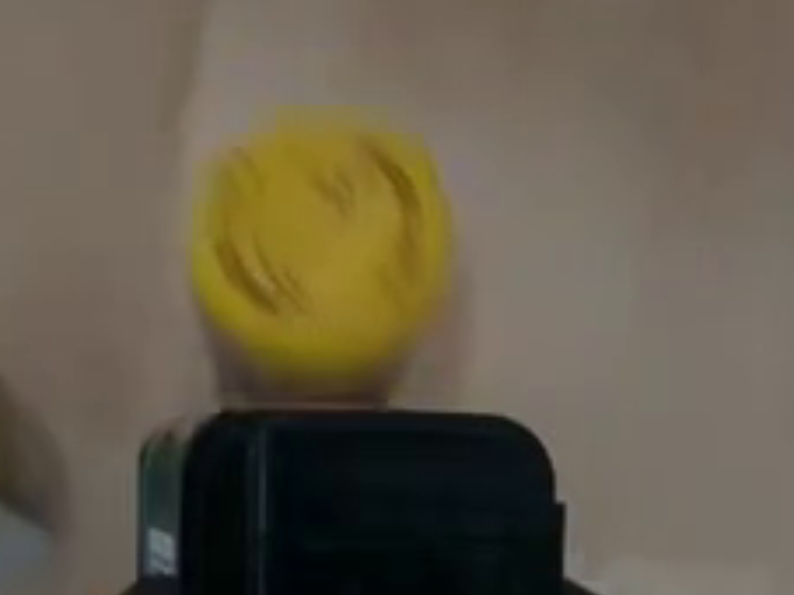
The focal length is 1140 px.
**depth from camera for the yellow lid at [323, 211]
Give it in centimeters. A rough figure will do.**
20 cm

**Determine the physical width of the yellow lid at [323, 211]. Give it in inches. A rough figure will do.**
2 in

